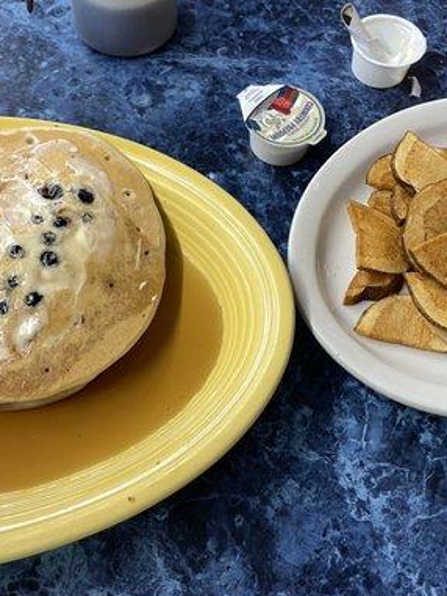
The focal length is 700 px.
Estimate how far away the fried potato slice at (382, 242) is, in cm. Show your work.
Opposite edges: (350, 202), (406, 271)
Real span ≈ 4.2 cm
Span in pixels = sqrt((406 - 350)^2 + (271 - 202)^2) = 89 px
Depth = focal length * real span / span in pixels = 700 * 4.2 / 89 = 33.0 cm
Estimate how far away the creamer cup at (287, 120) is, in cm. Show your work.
Opposite edges: (243, 119), (326, 119)
Real span ≈ 4.4 cm
Span in pixels = 326 - 243 = 83 px
Depth = focal length * real span / span in pixels = 700 * 4.4 / 83 = 37.1 cm
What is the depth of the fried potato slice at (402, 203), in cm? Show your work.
Opposite edges: (408, 187), (397, 221)
Real span ≈ 1.8 cm
Span in pixels = sqrt((408 - 397)^2 + (221 - 187)^2) = 36 px
Depth = focal length * real span / span in pixels = 700 * 1.8 / 36 = 35.0 cm
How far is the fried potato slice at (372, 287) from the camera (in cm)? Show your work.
Opposite edges: (344, 293), (402, 281)
Real span ≈ 2.7 cm
Span in pixels = sqrt((402 - 344)^2 + (293 - 281)^2) = 59 px
Depth = focal length * real span / span in pixels = 700 * 2.7 / 59 = 32.0 cm
